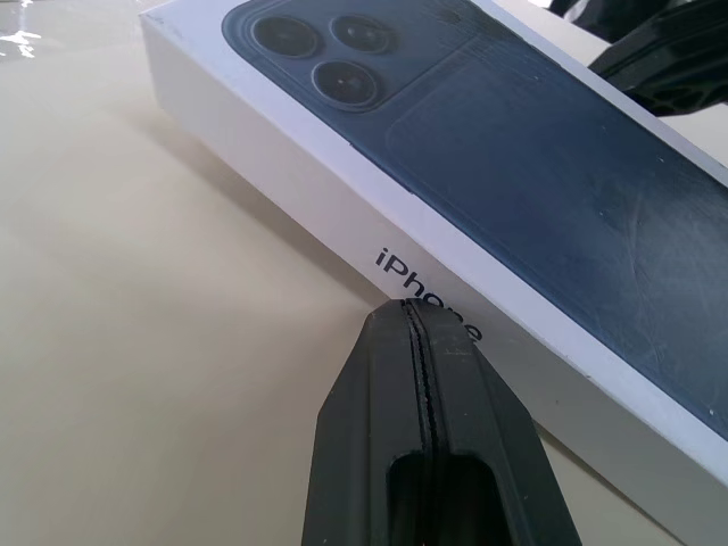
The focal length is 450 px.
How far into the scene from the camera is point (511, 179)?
0.10 m

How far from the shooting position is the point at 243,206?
0.389ft

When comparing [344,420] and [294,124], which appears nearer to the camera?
[344,420]

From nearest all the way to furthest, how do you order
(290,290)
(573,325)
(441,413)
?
1. (441,413)
2. (573,325)
3. (290,290)

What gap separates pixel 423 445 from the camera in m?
0.06

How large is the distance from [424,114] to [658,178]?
0.06m

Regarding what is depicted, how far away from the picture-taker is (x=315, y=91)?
0.10 metres

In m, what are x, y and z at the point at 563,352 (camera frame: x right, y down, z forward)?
(0.036, 0.014, 0.081)

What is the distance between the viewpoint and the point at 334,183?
0.288ft

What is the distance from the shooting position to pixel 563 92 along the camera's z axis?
0.12 m

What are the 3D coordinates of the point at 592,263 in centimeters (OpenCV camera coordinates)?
(4.8, -0.2, 9.5)

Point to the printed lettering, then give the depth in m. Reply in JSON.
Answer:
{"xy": [427, 294], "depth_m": 0.091}

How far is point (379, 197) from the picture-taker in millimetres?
87

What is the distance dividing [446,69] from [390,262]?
55 millimetres

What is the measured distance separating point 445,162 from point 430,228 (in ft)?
0.06

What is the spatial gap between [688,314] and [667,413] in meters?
0.03

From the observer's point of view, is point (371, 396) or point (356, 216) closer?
point (371, 396)

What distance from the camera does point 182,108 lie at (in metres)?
0.10
